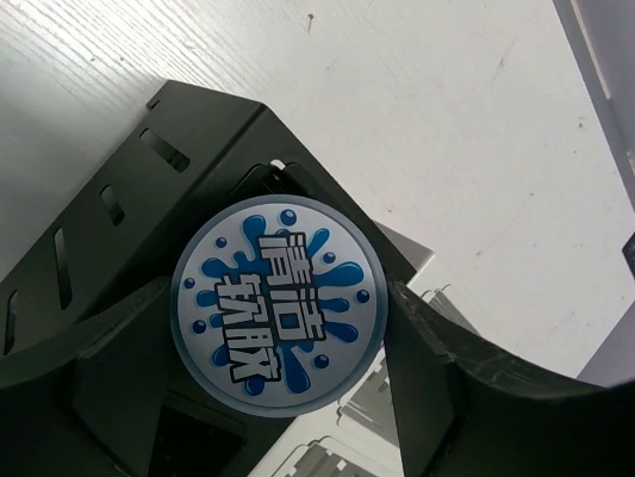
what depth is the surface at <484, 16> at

0.348 m

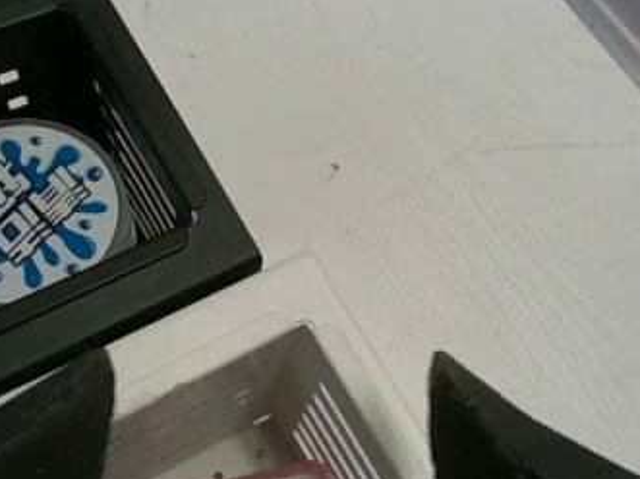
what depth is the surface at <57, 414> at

0.112 m

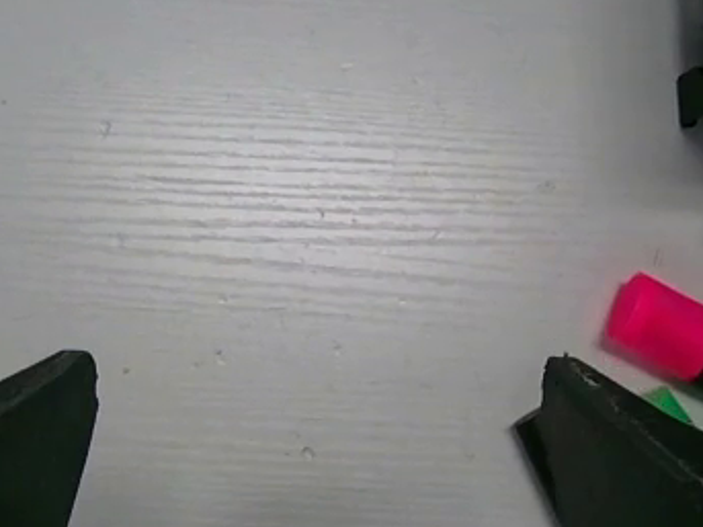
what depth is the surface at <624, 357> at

0.282 m

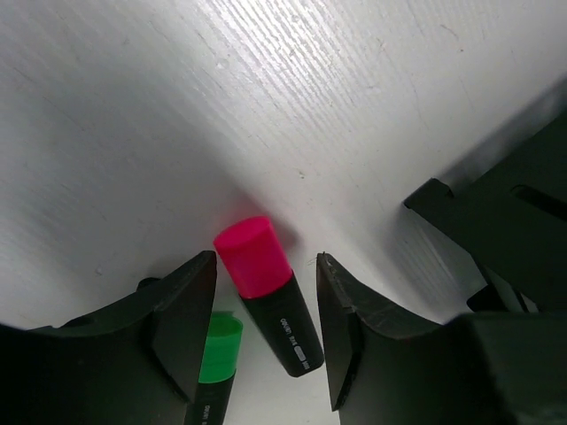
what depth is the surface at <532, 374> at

0.030 m

